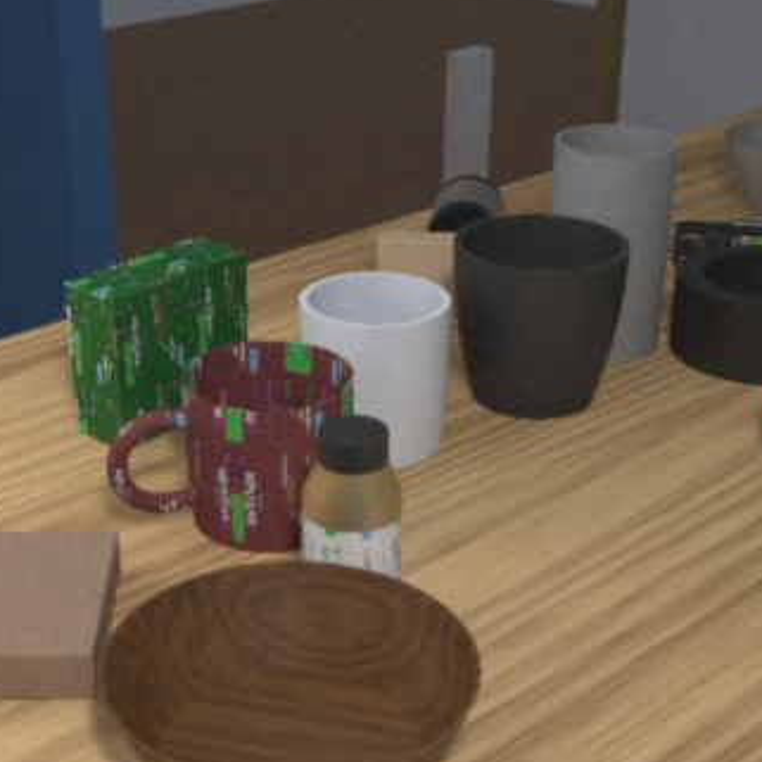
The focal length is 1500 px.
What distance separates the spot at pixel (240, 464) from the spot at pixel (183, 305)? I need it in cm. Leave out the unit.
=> 14.5
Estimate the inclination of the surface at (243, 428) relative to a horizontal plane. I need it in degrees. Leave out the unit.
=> 90
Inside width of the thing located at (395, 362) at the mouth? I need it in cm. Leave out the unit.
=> 7.0
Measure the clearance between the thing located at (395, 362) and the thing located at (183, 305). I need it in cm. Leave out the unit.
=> 4.8
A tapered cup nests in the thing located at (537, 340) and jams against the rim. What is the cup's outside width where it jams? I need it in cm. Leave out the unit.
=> 8.8
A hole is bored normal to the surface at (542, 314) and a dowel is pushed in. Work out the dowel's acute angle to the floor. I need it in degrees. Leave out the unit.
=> 4
